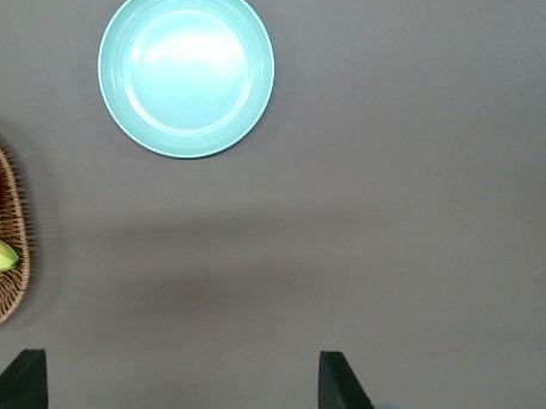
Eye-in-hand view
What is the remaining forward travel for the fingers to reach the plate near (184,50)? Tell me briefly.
Looks like 0.383 metres.

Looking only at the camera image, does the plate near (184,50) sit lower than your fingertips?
No.

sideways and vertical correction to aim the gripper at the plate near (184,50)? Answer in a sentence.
Move the gripper 0.024 metres to the left and 0.186 metres up.

